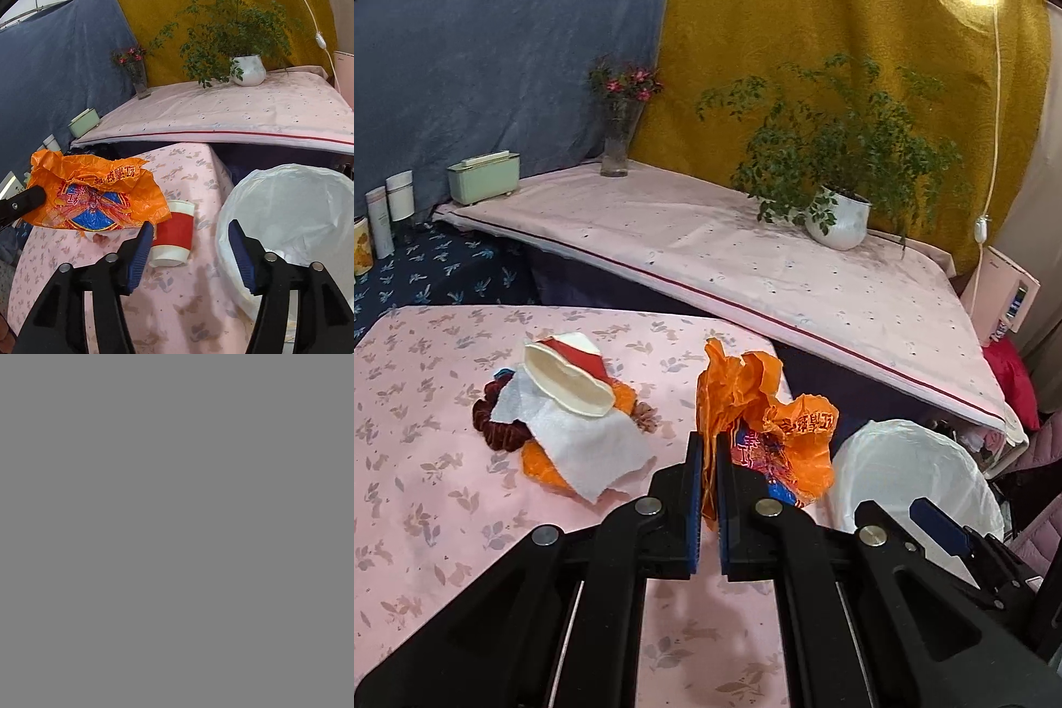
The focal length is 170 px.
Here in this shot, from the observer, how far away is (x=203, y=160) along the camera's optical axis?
14.23 inches

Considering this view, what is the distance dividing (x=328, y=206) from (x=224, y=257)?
226 millimetres

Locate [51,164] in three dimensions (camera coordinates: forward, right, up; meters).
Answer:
(0.122, -0.115, 0.013)

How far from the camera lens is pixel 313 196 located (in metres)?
0.230

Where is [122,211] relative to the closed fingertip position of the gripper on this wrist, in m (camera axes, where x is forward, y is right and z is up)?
(0.028, -0.064, 0.008)

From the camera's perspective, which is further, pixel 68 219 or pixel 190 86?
pixel 190 86

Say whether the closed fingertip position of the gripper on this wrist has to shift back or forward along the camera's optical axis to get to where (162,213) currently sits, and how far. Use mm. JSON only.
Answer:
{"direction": "forward", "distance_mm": 35}

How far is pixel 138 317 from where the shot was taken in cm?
15.9

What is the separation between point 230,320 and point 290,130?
347 millimetres

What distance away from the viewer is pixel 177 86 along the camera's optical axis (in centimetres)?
100.5

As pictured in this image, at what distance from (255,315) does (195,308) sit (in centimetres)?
7.1

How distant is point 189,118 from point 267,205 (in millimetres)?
317

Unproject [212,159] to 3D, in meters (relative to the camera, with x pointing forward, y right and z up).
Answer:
(0.372, 0.079, 0.038)

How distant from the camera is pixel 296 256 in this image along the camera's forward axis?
0.305m

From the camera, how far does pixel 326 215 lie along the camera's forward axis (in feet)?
0.716

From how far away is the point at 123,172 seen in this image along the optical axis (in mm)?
157

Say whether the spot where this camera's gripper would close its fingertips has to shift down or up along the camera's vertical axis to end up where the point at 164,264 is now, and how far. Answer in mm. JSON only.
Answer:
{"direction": "down", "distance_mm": 74}

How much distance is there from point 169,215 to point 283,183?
0.205 meters

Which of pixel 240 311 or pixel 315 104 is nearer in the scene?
pixel 240 311

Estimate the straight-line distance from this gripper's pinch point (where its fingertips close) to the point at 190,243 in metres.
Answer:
0.095

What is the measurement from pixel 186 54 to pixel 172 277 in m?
0.723

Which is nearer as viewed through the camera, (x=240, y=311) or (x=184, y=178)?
(x=240, y=311)

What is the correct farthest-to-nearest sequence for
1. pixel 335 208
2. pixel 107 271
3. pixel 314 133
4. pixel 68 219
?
pixel 314 133 → pixel 335 208 → pixel 68 219 → pixel 107 271

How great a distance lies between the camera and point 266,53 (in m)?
0.396

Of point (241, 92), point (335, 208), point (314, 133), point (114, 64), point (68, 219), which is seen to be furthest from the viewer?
point (114, 64)

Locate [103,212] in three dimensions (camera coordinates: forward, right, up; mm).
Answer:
(147, -69, -33)

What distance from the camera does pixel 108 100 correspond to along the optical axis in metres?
1.093
